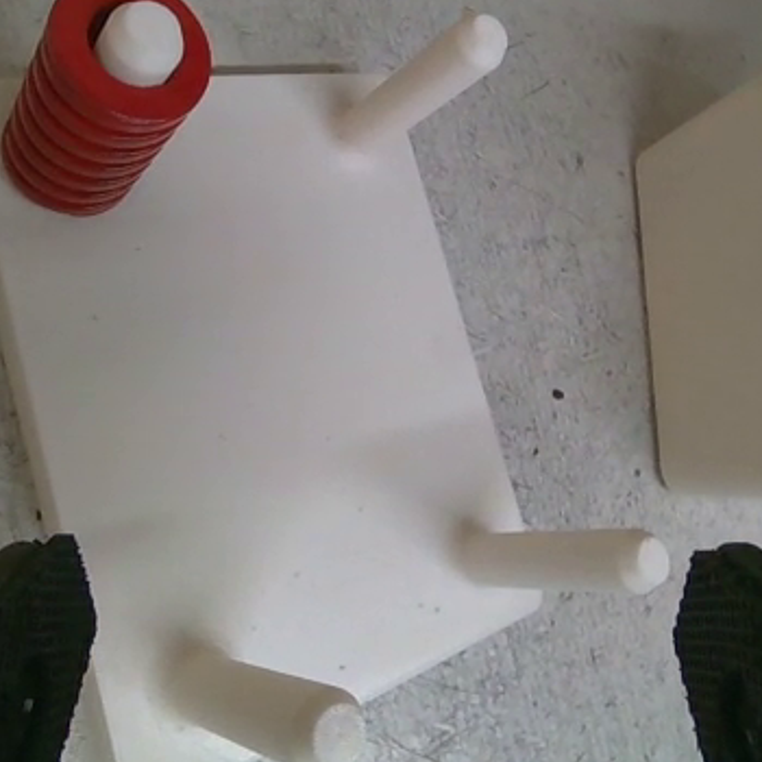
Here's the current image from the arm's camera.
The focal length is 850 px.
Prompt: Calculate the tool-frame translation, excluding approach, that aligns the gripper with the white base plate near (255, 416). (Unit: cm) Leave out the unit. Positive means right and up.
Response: [-3.3, -4.2]

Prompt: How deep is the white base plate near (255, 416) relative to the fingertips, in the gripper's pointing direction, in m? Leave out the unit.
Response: 0.098

